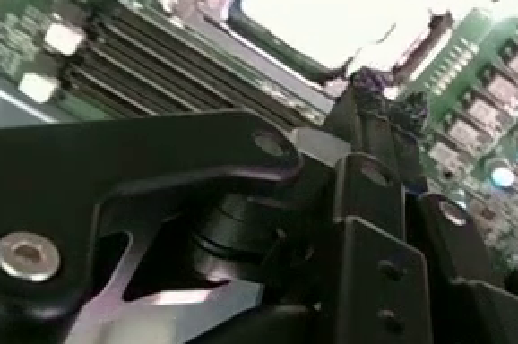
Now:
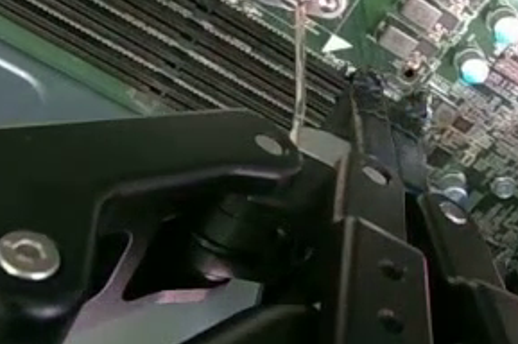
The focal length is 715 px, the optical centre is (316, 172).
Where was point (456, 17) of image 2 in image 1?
[489, 134]
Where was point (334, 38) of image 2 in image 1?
hidden
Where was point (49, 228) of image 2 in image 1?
on the gripper
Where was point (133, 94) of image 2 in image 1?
hidden
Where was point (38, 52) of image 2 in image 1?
hidden
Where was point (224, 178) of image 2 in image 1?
on the gripper
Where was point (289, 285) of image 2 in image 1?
on the gripper
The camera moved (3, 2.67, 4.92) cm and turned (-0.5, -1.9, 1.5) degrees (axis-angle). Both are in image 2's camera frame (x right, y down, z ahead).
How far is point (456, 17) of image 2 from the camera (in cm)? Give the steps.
Match in image 1: (489, 134)
Lens distortion: small
Without the rotation = (489, 134) rotated by (0.5, 1.9, -1.5) degrees = (513, 123)
Shift in y = 123 − 17 = 106 px
Pixels from centre = 123 − 172 = -49 px
Depth = (focal length × move down − pixels from centre × move ahead) ÷ shift = (715 × 2.67 − (-49) × 4.92) ÷ 106 = (1909.05 − (-241.08)) ÷ 106 = 2150.13 ÷ 106 = 20.3 cm
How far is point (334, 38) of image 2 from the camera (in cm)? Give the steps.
Match in image 1: hidden, so can't triangulate
Depth ≈ 20.7 cm
